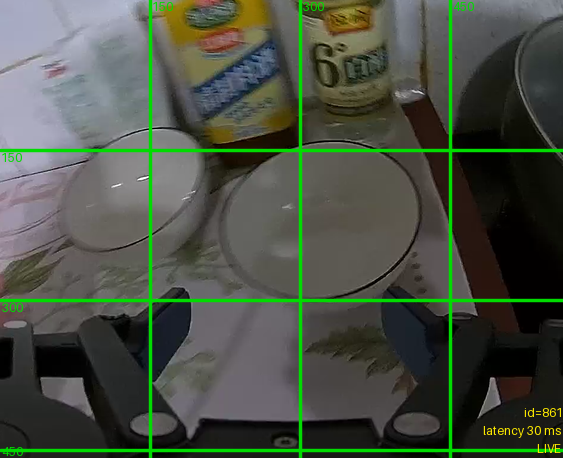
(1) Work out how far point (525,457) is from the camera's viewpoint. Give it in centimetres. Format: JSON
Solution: {"value_cm": 4.7}
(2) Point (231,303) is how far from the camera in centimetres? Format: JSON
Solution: {"value_cm": 31.4}
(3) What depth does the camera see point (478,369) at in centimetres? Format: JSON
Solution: {"value_cm": 7.5}
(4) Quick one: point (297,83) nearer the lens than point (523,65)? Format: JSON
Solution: {"value": false}
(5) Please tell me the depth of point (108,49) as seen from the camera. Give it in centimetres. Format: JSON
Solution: {"value_cm": 33.3}
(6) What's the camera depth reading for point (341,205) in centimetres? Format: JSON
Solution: {"value_cm": 31.2}
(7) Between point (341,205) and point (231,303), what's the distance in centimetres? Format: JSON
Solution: {"value_cm": 10.5}
